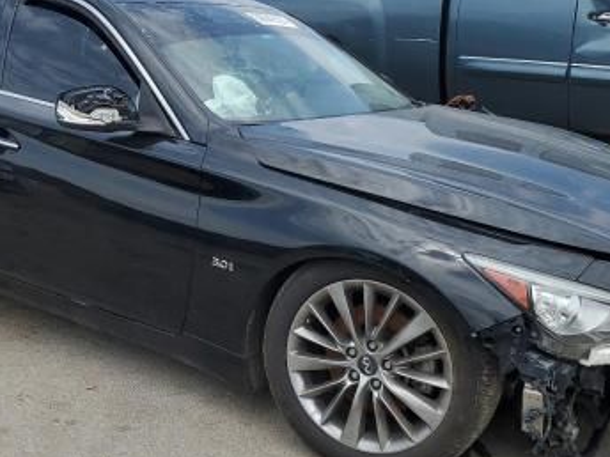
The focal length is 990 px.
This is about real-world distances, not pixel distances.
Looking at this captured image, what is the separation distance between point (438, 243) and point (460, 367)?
377 mm

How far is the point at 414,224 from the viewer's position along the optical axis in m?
3.09

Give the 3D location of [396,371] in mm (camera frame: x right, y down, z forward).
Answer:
(286, 450, 3148)

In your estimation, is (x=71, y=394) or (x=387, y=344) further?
(x=71, y=394)

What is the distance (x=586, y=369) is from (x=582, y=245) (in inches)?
14.6

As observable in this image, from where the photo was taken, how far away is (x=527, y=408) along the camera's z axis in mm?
2940

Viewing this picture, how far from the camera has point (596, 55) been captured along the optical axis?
6.37m

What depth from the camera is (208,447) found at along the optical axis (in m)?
3.45

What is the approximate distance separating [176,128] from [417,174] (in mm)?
901

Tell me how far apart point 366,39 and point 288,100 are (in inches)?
131

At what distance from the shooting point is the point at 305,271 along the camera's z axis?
3.23 metres

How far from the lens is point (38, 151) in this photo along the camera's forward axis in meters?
3.87

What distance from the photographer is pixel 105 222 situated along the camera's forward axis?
3.66m

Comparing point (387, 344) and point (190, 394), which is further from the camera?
point (190, 394)

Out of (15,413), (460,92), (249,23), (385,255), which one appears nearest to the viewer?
(385,255)

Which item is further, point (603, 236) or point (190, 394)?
point (190, 394)

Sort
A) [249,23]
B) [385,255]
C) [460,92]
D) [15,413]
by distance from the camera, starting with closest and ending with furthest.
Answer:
[385,255] → [15,413] → [249,23] → [460,92]

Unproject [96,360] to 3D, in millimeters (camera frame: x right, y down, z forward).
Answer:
(-875, 555, 4118)

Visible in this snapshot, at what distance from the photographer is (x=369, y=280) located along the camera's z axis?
3.12 metres

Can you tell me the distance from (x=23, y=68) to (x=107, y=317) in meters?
1.14

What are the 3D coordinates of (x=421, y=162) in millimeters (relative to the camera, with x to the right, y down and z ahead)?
(394, -227, 3407)

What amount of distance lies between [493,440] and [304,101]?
1.51 m

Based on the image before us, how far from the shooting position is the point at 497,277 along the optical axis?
9.68ft
